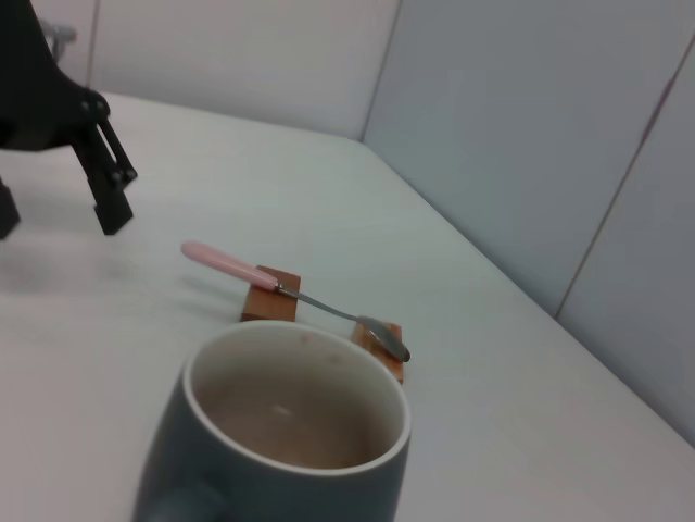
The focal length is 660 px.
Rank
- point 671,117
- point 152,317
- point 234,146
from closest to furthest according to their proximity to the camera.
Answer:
point 152,317 < point 671,117 < point 234,146

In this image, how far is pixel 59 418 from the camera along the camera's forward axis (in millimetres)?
298

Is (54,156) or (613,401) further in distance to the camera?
(54,156)

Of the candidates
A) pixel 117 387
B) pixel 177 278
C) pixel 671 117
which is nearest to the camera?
pixel 117 387

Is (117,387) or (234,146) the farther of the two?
(234,146)

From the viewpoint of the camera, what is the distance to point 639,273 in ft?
1.610

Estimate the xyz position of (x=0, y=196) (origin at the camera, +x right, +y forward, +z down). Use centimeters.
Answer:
(-17.4, 32.5, -3.2)

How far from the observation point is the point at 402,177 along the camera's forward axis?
0.789 meters

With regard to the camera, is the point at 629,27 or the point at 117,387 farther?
the point at 629,27

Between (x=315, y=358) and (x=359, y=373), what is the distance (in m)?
0.019

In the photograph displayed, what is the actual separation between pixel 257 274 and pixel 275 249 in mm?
126

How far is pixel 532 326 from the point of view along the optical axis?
20.84 inches

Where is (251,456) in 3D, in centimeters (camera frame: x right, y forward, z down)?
(-3.0, 18.9, 5.5)

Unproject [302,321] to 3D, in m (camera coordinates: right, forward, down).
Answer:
(-0.034, 0.431, 0.039)

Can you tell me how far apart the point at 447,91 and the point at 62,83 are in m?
0.463

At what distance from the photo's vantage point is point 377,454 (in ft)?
0.767

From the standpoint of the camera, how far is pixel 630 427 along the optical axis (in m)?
0.438

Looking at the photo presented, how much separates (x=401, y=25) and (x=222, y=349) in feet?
2.176

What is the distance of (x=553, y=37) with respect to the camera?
22.90 inches

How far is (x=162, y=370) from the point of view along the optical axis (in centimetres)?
34.8

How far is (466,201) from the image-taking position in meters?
0.676

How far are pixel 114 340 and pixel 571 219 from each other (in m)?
0.374

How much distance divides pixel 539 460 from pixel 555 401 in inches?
2.79
